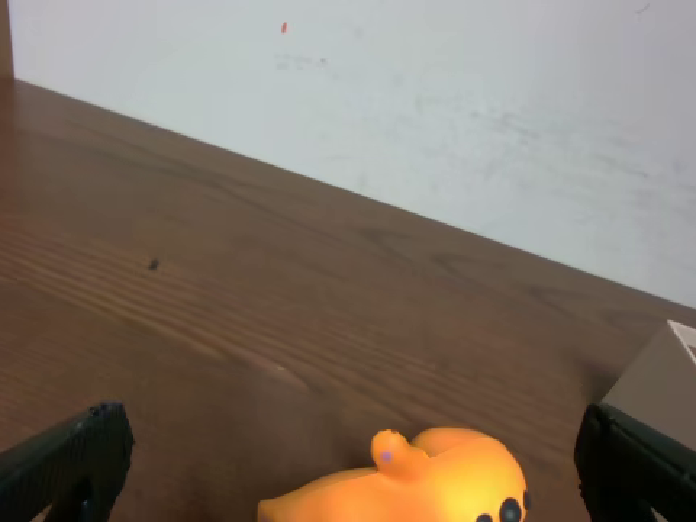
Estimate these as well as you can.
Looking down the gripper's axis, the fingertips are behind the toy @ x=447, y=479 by 7.7 cm.
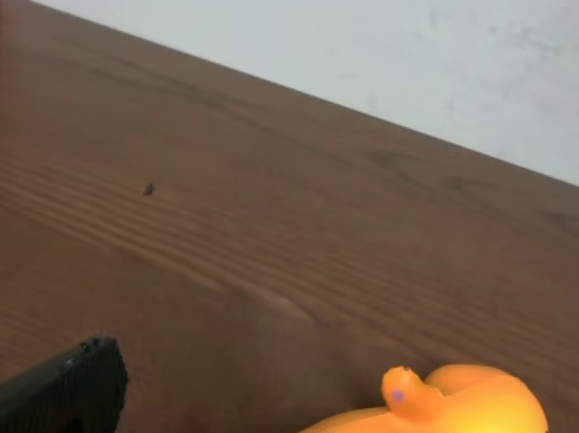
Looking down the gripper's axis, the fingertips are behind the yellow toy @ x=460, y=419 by 7.5 cm.
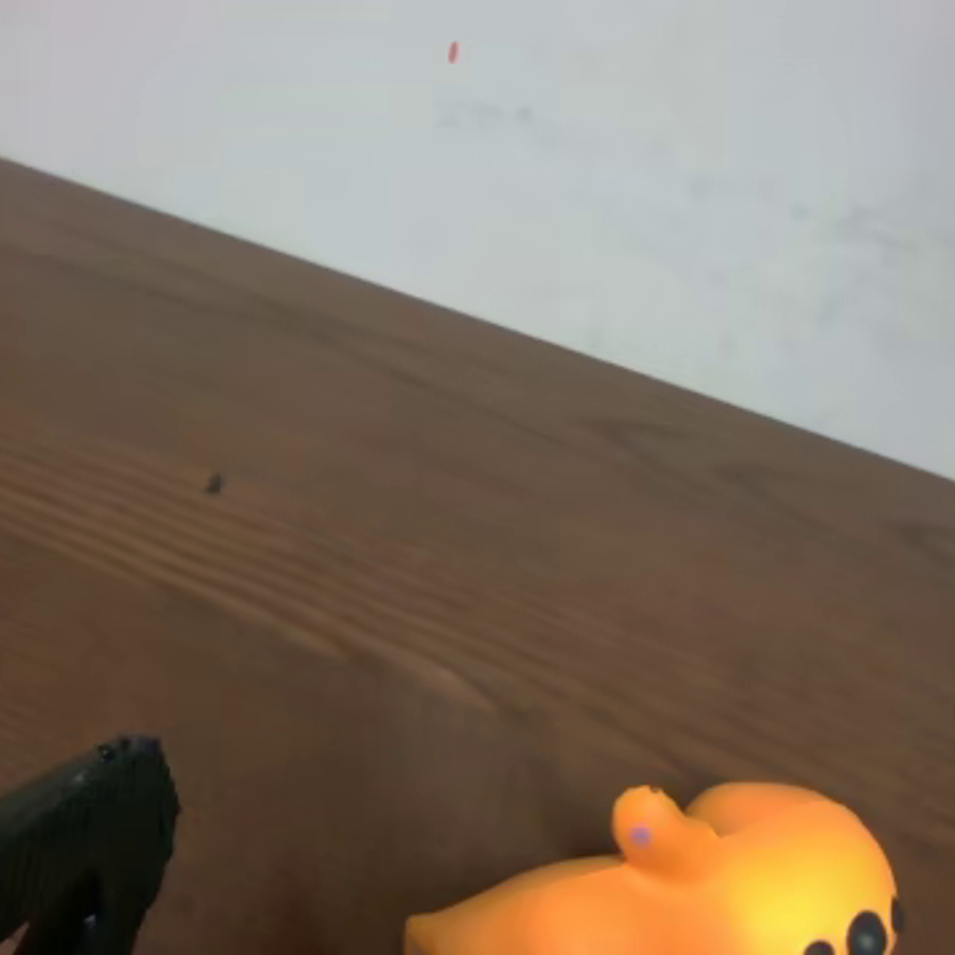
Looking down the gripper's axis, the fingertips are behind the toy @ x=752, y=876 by 7.6 cm.
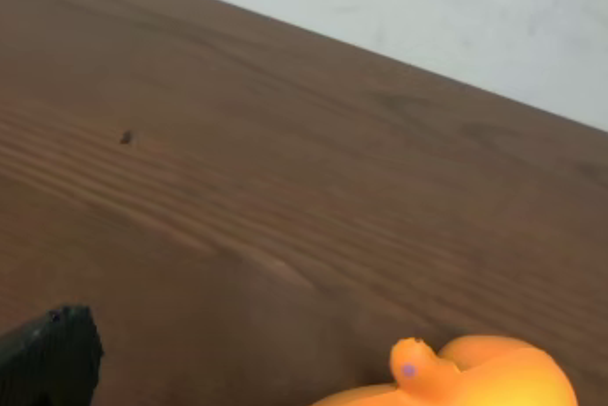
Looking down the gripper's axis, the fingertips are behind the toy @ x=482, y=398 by 7.5 cm.
